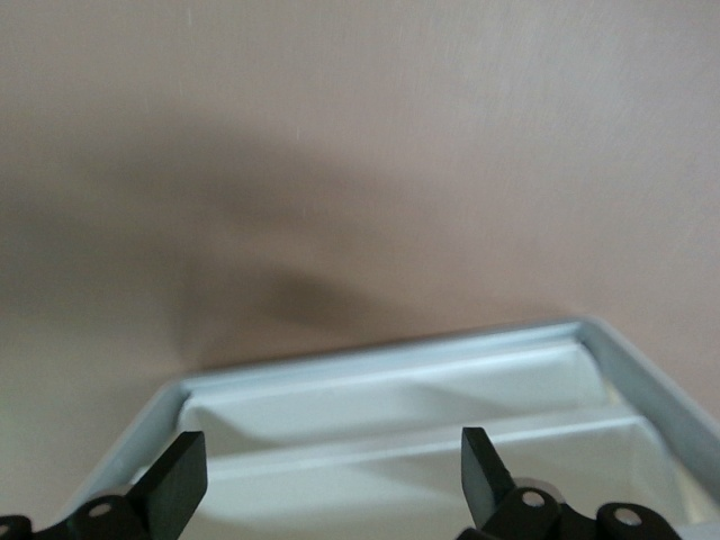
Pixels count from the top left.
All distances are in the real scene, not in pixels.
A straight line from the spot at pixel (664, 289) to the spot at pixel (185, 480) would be 27.6 cm long.
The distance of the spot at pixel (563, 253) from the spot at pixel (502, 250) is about 3.6 cm.
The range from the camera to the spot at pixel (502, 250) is 25.9 cm.
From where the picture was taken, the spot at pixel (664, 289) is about 26.2 cm away.
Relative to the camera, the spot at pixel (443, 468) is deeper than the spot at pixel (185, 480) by 7.6 cm.
